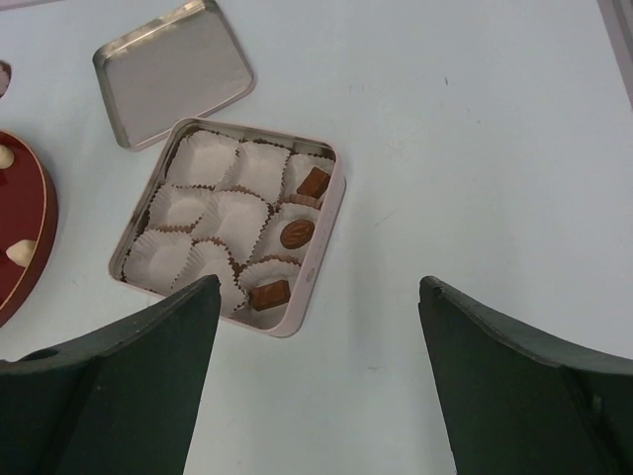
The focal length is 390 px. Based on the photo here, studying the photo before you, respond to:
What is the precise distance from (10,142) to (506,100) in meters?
0.598

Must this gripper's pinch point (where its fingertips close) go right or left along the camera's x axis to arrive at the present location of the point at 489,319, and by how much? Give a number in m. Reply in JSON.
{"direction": "right", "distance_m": 0.044}

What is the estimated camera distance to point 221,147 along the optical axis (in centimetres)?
42.8

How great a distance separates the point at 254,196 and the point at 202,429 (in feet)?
0.724

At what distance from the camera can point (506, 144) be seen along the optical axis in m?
0.384

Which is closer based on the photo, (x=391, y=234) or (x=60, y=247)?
(x=391, y=234)

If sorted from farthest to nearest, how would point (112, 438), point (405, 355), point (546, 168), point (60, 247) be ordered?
point (60, 247) > point (546, 168) > point (405, 355) > point (112, 438)

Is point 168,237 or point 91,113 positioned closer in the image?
point 168,237

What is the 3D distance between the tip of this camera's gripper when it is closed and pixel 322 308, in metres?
0.219

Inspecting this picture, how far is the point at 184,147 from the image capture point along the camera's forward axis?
412 mm

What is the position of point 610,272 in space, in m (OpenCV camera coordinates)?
(0.251, 0.028, 0.331)

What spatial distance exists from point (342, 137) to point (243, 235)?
0.151 m

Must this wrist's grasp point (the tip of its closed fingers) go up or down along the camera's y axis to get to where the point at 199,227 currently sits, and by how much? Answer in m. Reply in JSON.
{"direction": "up", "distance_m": 0.030}

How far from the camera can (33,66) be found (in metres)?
0.547

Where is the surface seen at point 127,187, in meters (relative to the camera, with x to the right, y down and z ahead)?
(-0.226, -0.061, 0.448)

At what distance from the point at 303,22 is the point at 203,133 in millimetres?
202

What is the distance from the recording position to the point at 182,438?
0.364ft

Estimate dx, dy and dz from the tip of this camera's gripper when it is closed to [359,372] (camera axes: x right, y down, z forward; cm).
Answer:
(3.5, 10.0, 19.1)

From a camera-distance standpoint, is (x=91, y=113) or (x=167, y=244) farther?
(x=91, y=113)

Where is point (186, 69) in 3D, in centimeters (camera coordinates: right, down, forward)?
(-17.2, -21.8, 49.2)

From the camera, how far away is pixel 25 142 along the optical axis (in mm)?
466

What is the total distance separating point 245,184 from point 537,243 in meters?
0.286

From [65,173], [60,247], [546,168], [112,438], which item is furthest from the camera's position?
[65,173]

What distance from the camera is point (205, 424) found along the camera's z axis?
1.144 ft

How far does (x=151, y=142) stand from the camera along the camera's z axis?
459mm

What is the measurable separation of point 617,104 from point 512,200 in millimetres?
147

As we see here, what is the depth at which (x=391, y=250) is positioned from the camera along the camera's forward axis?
370mm
